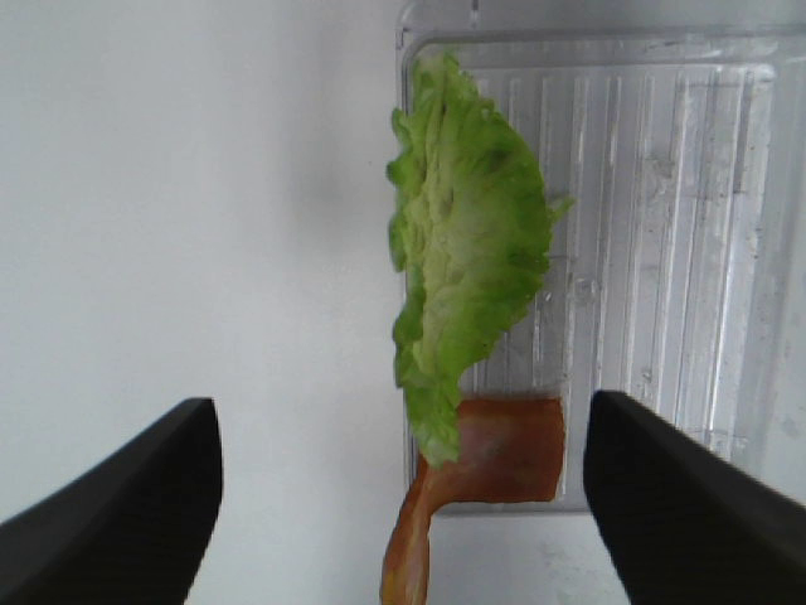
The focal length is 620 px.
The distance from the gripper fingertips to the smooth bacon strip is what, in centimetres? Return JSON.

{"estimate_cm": 13}

